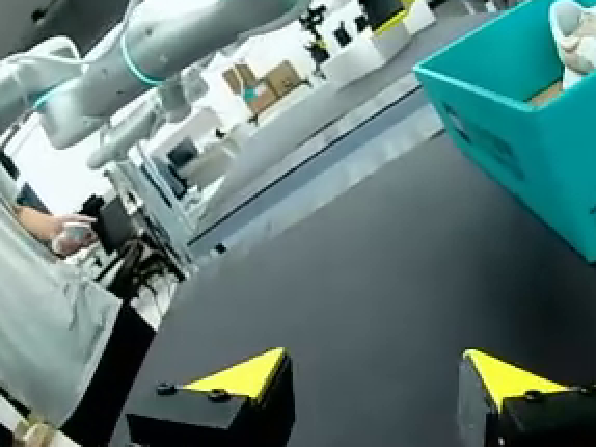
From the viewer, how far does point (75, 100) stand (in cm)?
56.9

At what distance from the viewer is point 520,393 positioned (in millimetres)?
84

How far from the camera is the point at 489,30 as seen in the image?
1.749ft

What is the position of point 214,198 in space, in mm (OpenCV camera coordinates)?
(-320, -92, 1655)

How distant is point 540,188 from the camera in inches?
12.02

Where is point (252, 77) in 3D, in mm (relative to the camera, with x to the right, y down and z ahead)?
(-486, -1426, 4169)

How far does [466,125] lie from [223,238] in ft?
3.091

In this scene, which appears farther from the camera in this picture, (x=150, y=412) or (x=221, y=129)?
(x=221, y=129)

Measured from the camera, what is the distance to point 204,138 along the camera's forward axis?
4.516m

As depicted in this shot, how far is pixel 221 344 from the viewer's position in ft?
1.976

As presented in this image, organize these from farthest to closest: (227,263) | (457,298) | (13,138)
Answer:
(13,138) → (227,263) → (457,298)

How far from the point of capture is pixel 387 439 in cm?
29.1

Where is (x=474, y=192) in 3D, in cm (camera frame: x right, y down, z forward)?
(20.6, -3.6, 48.2)

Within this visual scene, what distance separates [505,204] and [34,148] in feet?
19.245

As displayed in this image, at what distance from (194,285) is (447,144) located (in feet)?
1.940

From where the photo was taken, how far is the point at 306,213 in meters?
0.811

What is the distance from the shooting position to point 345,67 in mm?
1897

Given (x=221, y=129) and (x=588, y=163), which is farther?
(x=221, y=129)

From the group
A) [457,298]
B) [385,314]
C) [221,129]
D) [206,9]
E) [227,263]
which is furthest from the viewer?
[221,129]

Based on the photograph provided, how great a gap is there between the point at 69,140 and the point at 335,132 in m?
0.812

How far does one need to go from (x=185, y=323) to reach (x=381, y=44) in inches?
58.93

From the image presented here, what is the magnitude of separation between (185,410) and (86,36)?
547.8cm

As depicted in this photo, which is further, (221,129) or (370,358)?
(221,129)
